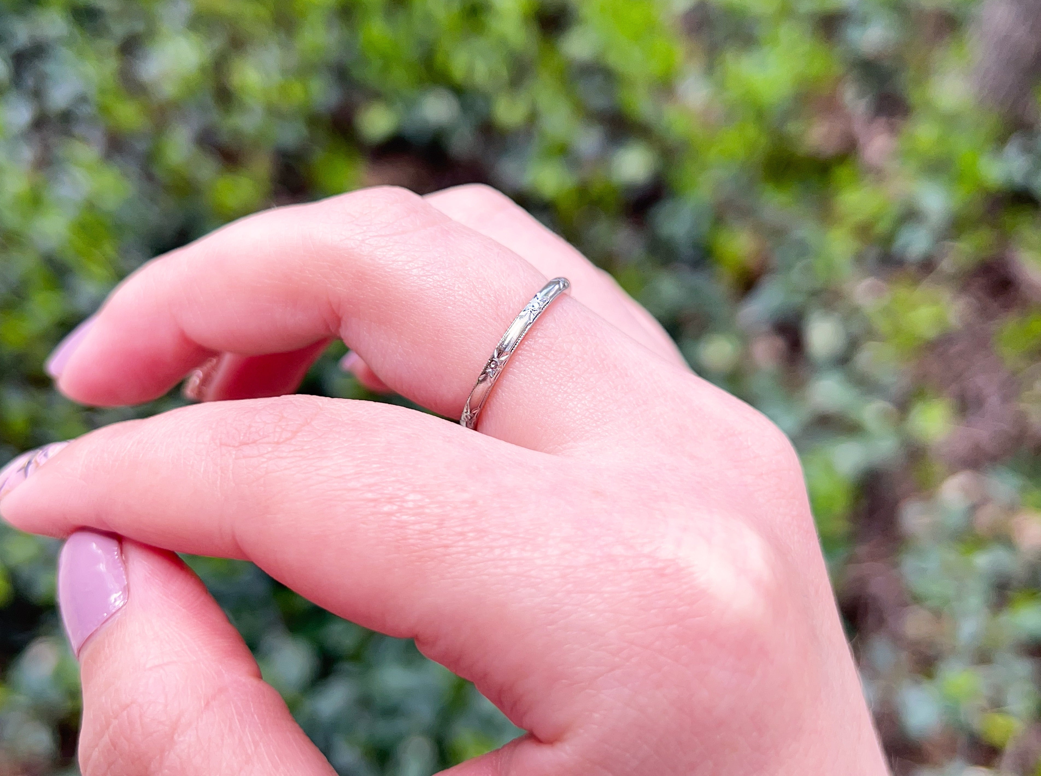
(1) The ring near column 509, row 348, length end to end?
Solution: 18 millimeters
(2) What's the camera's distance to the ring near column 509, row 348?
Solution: 87 millimeters
